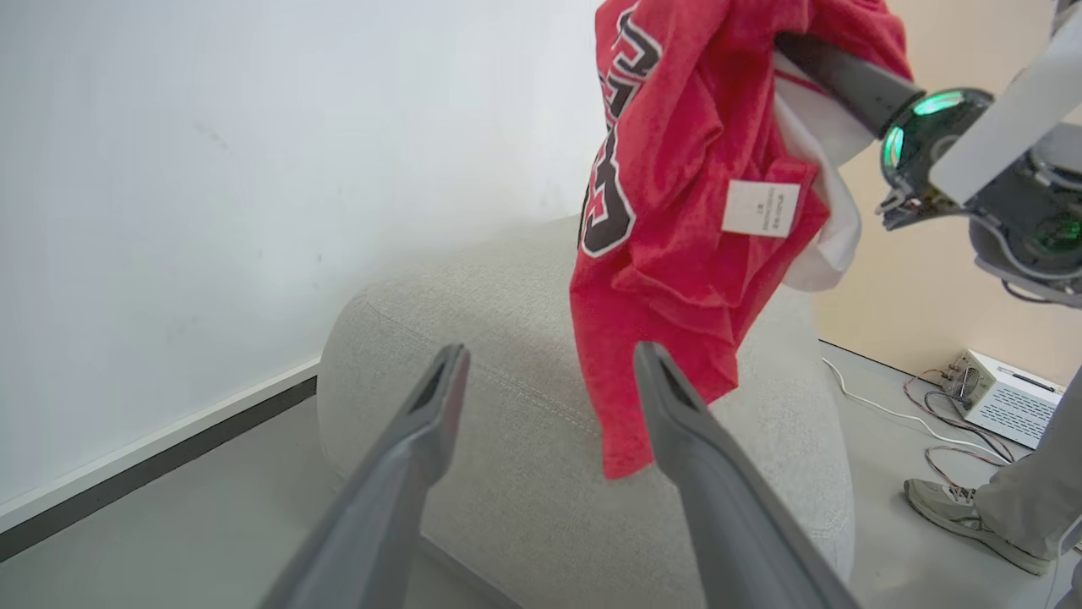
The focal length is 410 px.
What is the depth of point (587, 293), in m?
0.22
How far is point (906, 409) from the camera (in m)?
1.20
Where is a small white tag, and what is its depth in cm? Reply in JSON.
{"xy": [761, 207], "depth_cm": 19.5}
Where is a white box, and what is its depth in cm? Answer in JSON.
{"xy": [1001, 397], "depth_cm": 115.9}
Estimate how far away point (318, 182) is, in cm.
58.6
